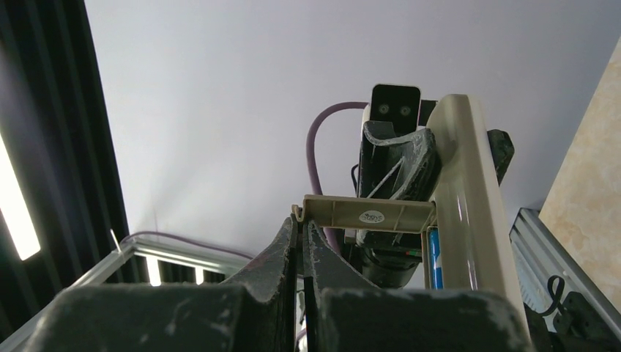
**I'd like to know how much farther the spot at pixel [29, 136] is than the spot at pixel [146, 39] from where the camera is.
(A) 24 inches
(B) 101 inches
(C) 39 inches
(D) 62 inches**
(C)

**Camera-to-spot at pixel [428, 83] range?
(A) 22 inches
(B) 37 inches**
(A)

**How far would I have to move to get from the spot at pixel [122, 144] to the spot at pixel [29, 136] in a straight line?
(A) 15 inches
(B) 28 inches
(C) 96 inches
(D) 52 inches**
(D)

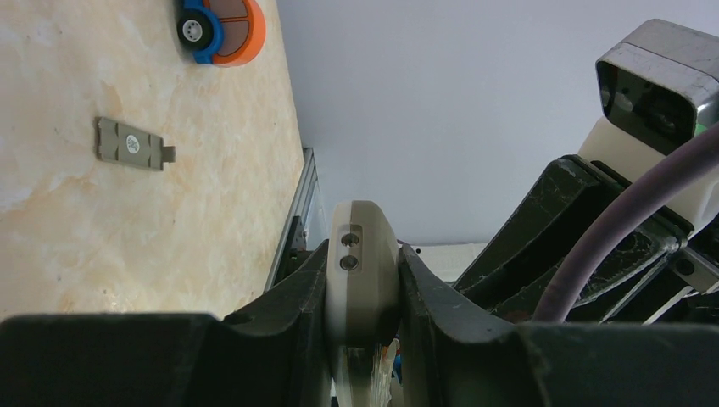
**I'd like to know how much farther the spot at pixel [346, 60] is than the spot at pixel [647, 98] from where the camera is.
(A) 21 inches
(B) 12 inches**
(A)

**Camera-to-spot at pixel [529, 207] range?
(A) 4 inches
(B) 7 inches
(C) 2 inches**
(B)

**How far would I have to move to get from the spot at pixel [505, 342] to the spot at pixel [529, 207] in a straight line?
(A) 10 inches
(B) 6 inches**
(B)

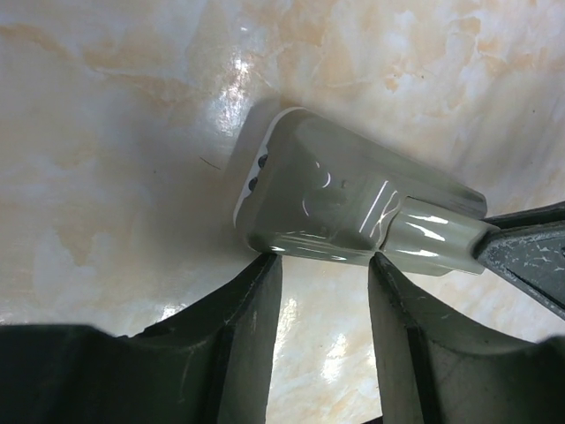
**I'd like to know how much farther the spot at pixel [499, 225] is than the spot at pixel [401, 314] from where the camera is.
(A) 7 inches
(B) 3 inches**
(B)

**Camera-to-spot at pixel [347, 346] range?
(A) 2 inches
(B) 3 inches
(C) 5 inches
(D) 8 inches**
(D)

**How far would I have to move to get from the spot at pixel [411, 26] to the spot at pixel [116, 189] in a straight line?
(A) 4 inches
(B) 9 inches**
(A)

